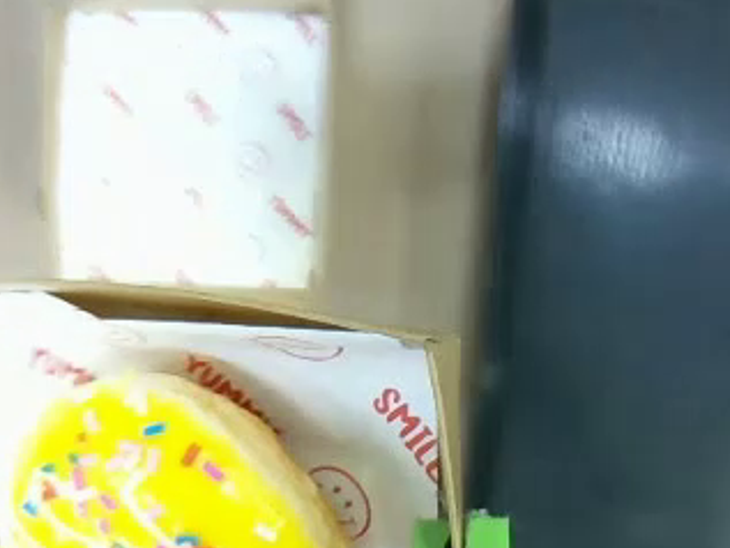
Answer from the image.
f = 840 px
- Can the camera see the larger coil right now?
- no
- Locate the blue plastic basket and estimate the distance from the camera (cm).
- blue plastic basket not found
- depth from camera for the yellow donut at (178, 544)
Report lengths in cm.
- 14.5 centimeters
